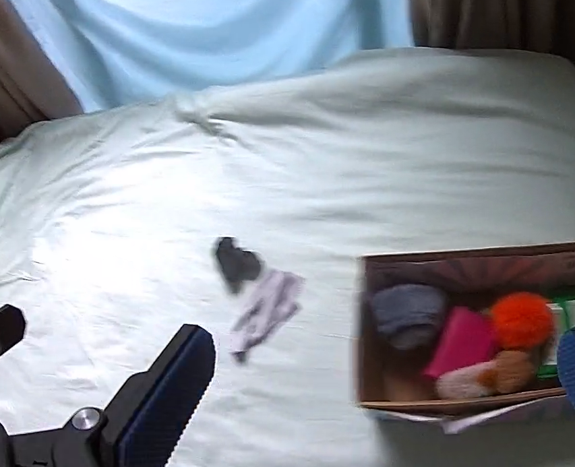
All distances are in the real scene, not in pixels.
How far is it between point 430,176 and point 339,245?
0.182m

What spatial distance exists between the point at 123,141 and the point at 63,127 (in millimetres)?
330

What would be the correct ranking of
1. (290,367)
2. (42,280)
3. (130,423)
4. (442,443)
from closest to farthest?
(130,423), (442,443), (290,367), (42,280)

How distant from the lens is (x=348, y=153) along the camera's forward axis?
2.285 ft

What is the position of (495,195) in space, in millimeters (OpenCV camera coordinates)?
(308, -56, 554)

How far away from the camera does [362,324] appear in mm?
431

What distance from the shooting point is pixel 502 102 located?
24.77 inches

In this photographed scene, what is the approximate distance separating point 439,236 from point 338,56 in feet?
2.406

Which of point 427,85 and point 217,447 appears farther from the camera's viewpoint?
point 427,85

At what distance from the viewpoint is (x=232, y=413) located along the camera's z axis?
0.512 metres

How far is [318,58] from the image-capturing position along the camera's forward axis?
1.094 m

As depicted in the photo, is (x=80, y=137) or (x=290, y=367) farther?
(x=80, y=137)

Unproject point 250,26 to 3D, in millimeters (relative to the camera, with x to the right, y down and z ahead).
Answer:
(-126, -563, 1038)

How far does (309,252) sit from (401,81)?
0.367 metres

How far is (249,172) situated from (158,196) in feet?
0.653

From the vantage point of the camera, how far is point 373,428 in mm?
444

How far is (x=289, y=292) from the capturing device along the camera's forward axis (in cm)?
58.4

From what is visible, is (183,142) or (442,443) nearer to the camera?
(442,443)

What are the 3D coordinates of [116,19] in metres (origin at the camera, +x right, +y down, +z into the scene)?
(-0.563, -0.627, 1.066)

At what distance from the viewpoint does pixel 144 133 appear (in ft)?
3.077

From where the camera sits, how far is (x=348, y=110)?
73.6 cm

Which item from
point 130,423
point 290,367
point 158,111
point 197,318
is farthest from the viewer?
point 158,111

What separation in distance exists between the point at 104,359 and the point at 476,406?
1.847 ft
